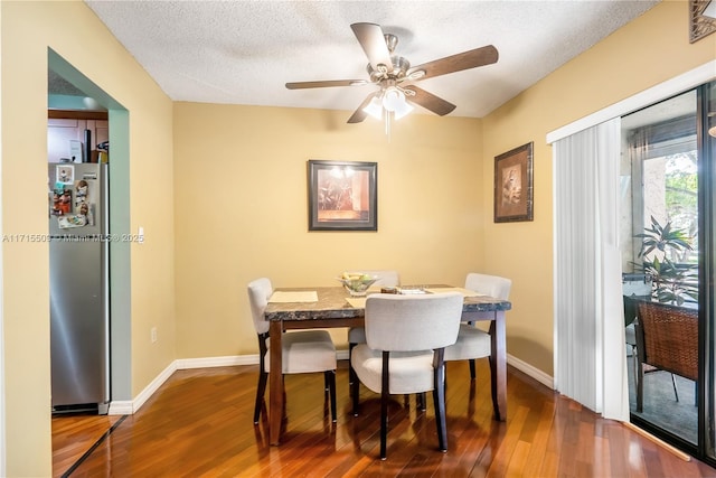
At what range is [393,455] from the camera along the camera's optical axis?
6.06ft

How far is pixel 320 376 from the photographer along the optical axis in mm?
2945

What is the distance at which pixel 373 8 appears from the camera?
1.91m

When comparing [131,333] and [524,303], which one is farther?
[524,303]

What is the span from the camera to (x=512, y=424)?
214 cm

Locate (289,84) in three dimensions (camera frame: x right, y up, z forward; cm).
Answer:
(-44, 99, 218)

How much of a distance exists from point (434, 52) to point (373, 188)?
55.3 inches

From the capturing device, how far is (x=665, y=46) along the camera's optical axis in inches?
72.9

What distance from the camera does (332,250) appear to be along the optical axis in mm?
3420

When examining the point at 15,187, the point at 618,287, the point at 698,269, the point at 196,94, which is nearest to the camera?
the point at 15,187

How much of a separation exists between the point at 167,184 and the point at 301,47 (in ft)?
5.60

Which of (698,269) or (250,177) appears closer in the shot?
(698,269)

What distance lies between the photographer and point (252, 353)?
130 inches

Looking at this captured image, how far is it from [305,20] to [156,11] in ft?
2.78

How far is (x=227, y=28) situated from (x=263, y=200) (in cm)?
153

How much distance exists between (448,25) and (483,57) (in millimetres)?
465

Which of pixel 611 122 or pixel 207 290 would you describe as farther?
pixel 207 290

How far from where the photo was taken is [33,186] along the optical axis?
4.78 feet

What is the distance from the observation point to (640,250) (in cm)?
216

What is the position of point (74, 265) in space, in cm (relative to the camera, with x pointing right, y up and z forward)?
(-187, -18, 223)

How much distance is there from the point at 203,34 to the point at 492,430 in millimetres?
3070

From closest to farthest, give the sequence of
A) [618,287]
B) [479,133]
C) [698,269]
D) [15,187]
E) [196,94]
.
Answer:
1. [15,187]
2. [698,269]
3. [618,287]
4. [196,94]
5. [479,133]

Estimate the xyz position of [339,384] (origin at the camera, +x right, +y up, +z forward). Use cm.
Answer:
(-15, -119, 276)
